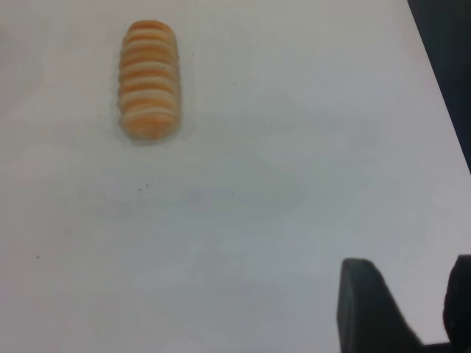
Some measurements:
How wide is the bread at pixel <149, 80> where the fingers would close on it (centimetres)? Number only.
6.4
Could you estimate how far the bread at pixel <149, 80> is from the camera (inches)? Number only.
18.2
